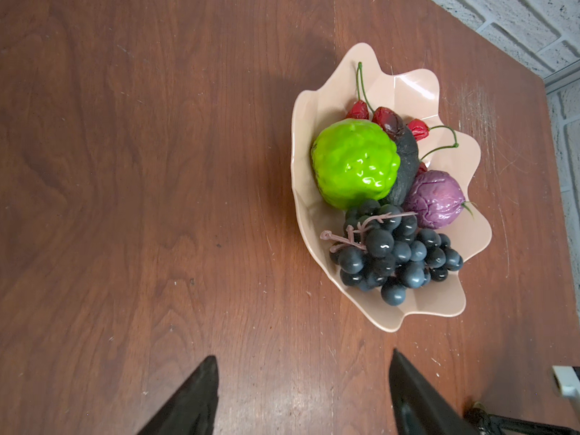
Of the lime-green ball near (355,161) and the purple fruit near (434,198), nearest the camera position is the lime-green ball.
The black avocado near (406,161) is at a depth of 25.0 centimetres.
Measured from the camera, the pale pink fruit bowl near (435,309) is 22.4 centimetres away.
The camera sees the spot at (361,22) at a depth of 33.9 centimetres.
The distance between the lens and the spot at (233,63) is 25.5 centimetres.
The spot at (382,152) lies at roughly 20.7 centimetres from the camera.
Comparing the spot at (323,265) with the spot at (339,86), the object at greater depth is the spot at (339,86).
